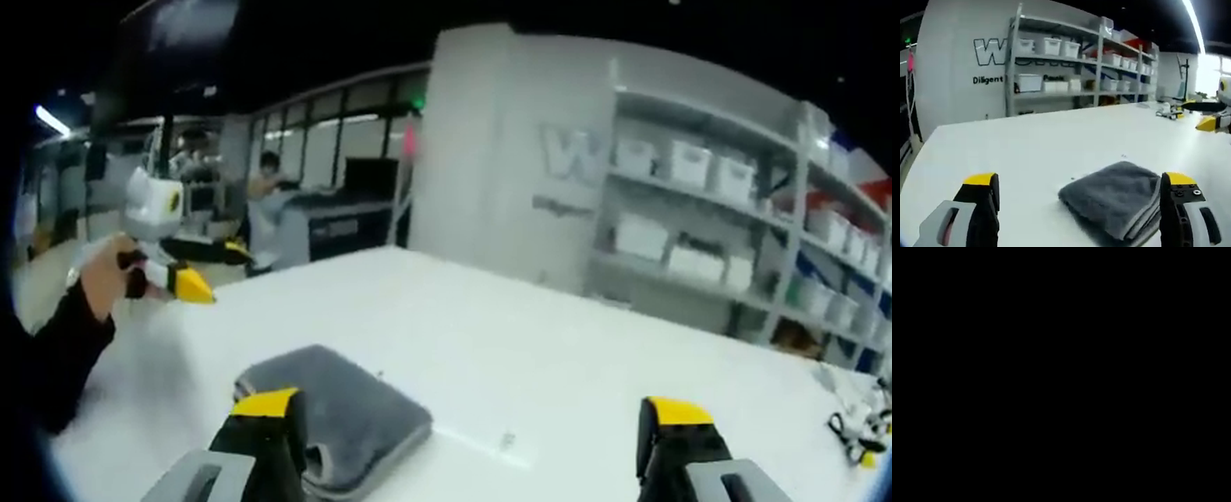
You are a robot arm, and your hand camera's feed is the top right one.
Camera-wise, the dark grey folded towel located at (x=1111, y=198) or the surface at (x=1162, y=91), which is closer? the dark grey folded towel located at (x=1111, y=198)
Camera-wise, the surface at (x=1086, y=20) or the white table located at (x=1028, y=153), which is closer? the white table located at (x=1028, y=153)
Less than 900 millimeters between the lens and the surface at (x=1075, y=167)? yes
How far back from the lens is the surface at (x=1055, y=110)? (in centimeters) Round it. roughly 295 centimeters
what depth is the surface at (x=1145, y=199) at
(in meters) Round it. roughly 0.20 meters
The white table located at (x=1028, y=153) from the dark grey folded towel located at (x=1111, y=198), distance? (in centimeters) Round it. roughly 32 centimeters
